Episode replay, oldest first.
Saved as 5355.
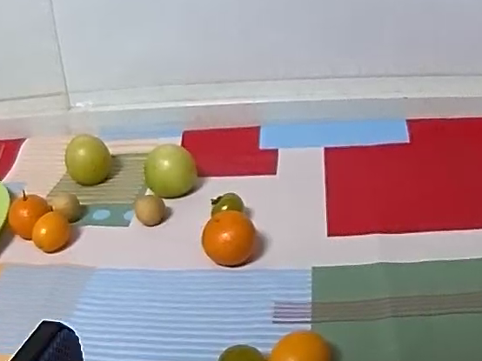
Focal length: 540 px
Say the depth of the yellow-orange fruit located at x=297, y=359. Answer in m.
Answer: 0.278 m
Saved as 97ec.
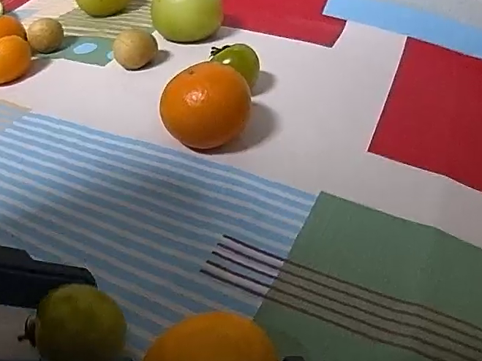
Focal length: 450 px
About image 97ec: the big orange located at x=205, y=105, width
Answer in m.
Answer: 0.041 m
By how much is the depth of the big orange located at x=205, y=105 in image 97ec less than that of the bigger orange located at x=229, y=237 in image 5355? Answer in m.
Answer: 0.198 m
